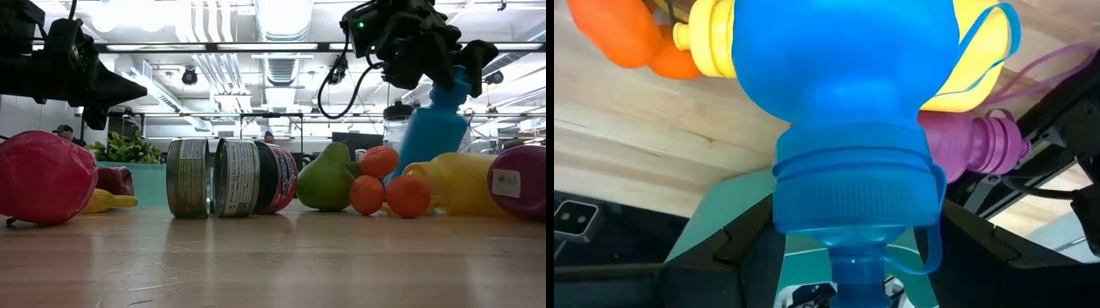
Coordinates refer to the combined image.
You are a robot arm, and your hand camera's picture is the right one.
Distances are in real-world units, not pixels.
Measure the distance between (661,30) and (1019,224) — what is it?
474 mm

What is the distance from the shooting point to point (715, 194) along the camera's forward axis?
0.353 meters

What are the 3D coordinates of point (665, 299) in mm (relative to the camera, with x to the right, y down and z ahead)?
(-21, 19, 38)

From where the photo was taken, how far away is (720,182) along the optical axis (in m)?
0.368

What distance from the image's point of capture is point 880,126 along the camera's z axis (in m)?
0.080

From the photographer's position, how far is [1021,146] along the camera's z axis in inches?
9.10

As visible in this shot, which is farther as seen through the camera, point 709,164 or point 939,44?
point 709,164

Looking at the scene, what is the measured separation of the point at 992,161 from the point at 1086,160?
6.3 centimetres

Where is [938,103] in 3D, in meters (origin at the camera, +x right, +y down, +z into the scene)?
(0.074, -0.033, 0.194)

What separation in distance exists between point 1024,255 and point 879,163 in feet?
0.120

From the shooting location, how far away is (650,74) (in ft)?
0.838

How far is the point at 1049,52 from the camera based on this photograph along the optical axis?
226 millimetres

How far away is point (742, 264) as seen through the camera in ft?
0.203

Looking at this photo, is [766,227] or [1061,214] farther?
[1061,214]

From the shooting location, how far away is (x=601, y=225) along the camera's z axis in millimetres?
407

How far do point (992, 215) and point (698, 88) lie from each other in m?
0.361

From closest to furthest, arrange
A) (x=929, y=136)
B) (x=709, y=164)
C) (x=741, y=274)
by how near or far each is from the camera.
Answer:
(x=741, y=274), (x=929, y=136), (x=709, y=164)
